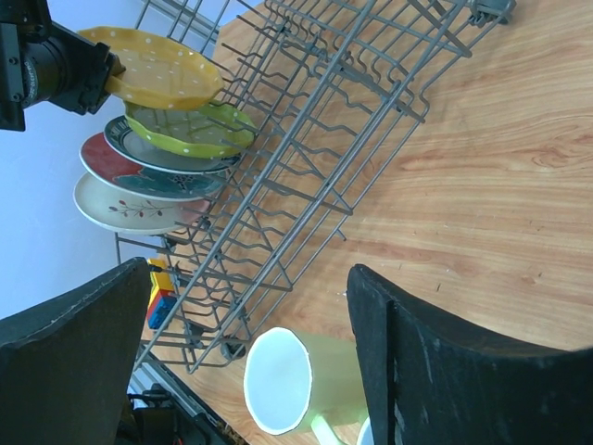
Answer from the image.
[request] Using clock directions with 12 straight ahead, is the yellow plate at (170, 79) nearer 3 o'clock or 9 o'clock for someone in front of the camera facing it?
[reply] 3 o'clock
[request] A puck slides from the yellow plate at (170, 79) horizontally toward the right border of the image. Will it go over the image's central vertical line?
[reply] Yes
